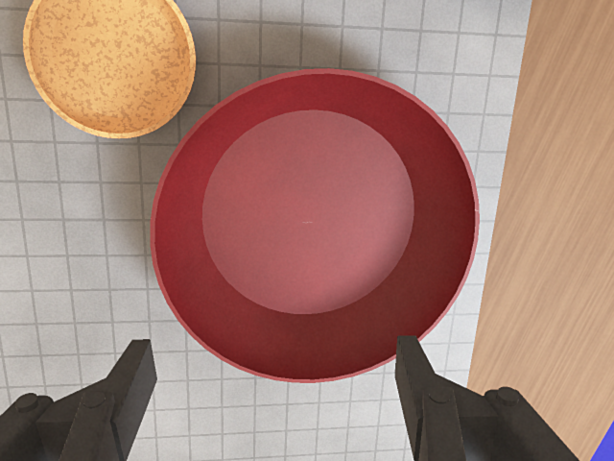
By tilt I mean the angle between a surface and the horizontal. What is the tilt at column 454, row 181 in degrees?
65 degrees
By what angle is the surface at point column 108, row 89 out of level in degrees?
0 degrees
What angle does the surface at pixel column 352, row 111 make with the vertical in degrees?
38 degrees
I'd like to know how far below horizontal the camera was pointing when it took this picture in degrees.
69 degrees
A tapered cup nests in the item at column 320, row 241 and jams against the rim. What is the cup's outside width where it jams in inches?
5 inches
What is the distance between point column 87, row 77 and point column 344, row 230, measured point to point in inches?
5 inches
